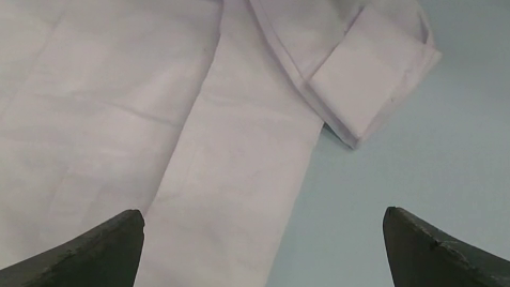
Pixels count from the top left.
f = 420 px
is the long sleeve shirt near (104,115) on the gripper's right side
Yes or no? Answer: No.
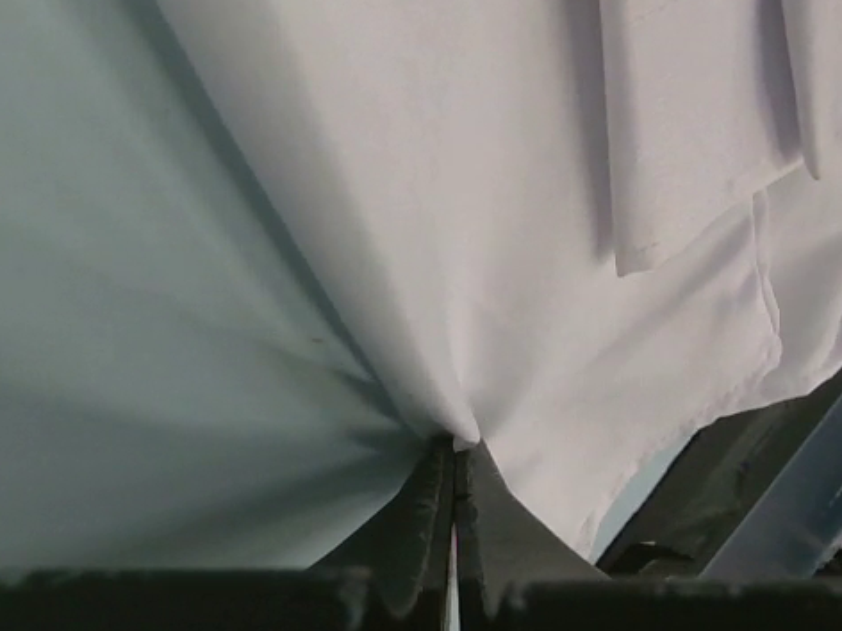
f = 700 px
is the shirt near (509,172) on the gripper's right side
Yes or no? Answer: Yes.
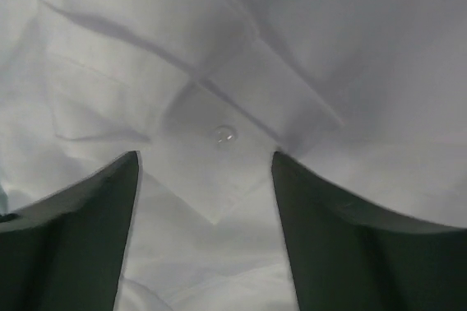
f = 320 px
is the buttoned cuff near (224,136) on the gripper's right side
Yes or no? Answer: Yes.
